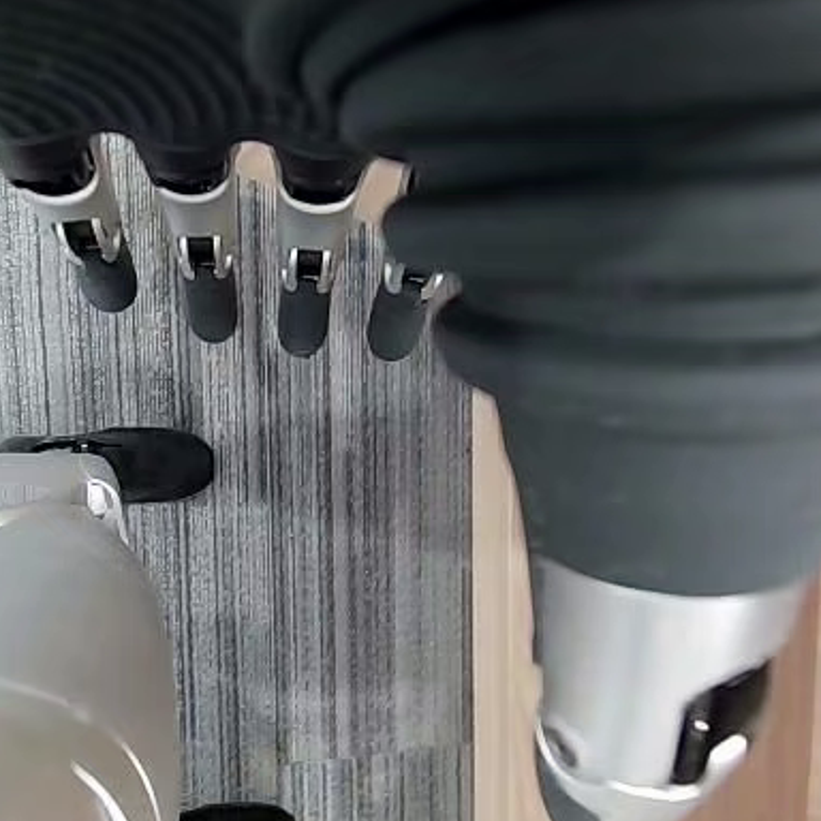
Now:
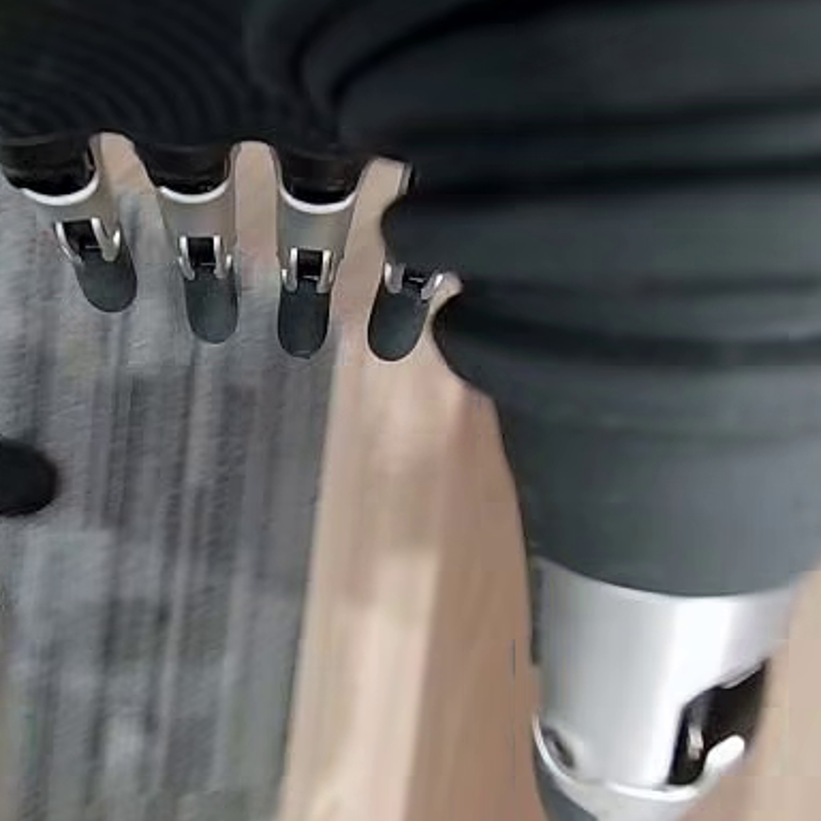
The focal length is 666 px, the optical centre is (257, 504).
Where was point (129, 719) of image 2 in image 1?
[310, 684]
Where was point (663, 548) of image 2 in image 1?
on the gripper
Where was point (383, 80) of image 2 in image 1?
on the gripper
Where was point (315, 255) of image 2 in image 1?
on the gripper
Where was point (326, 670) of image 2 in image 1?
[503, 618]
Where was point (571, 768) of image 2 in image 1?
on the gripper
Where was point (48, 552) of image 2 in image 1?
[214, 529]
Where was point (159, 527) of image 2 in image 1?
[313, 495]
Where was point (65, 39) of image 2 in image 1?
on the gripper
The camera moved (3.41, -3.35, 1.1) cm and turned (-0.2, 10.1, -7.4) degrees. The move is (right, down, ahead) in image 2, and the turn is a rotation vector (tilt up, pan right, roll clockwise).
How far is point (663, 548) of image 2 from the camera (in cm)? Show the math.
Same point in image 1: it moves with the camera, so can't triangulate
Estimated depth: about 5.9 cm
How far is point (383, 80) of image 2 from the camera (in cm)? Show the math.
Same point in image 1: it moves with the camera, so can't triangulate
Estimated depth: about 5.3 cm
